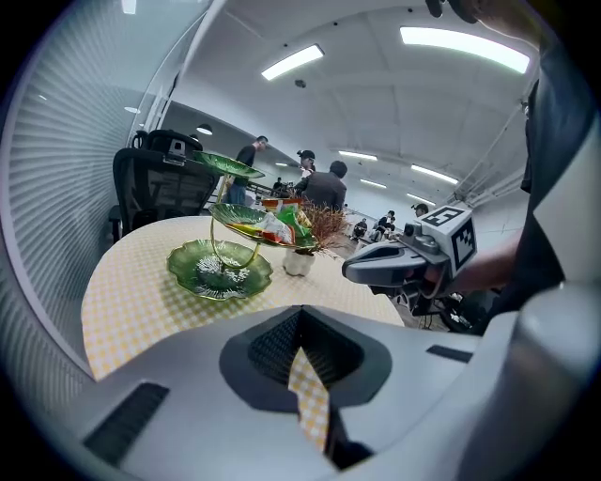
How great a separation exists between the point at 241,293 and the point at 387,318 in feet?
1.484

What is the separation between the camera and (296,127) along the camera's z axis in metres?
3.566

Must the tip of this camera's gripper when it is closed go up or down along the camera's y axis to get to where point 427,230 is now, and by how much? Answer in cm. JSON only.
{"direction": "up", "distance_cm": 6.4}

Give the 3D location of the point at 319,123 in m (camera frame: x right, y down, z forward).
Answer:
(0.568, -3.326, 3.435)

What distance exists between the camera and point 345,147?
13.957 ft

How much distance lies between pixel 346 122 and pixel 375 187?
3.294m

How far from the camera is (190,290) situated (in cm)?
19.9

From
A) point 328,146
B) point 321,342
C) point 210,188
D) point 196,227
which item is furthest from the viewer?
point 328,146

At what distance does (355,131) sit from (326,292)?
180.65 inches

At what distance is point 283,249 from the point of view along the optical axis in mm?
640

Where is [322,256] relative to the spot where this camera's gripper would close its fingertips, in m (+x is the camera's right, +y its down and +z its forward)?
(0.112, 0.042, 0.636)

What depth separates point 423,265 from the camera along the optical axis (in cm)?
14.4

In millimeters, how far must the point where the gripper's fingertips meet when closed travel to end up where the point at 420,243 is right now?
173

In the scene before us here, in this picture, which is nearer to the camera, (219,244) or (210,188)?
(219,244)

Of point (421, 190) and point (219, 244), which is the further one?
point (421, 190)

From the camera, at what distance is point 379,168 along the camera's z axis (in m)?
4.729

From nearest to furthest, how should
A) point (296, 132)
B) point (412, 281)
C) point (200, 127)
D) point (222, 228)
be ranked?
point (412, 281)
point (222, 228)
point (200, 127)
point (296, 132)

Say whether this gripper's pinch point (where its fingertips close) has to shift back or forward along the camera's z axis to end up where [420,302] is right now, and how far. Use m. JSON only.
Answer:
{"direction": "forward", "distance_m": 0.053}

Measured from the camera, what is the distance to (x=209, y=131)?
291.0cm

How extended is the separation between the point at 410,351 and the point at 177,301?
1.113ft

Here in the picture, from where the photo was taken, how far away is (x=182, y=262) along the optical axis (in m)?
0.271

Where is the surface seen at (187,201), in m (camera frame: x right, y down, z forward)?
(-0.599, -0.195, 0.626)

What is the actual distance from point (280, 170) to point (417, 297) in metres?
5.474

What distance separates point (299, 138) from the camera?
3961mm

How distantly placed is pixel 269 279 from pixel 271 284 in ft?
0.213

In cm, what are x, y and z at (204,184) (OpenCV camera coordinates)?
(-50.3, -28.2, 63.7)

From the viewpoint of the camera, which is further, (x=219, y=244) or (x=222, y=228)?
(x=222, y=228)
